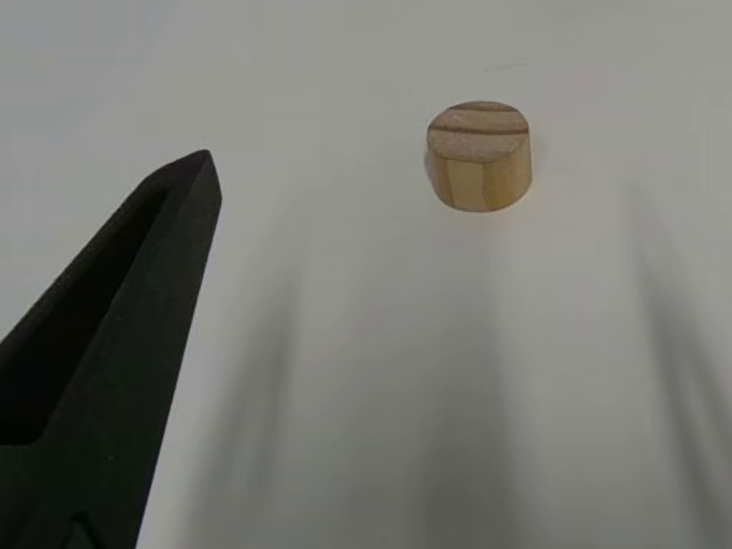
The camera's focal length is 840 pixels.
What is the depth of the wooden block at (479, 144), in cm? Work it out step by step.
Physical span ≈ 3.5 cm
Opposite edges: (479, 102), (479, 211)
Span in the image = 211 - 102 = 109 px
Depth = focal length * physical span / span in the image = 840 * 3.5 / 109 = 27.0 cm
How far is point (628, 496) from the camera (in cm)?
19.1
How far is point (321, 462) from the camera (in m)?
0.205
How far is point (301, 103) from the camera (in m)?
0.318
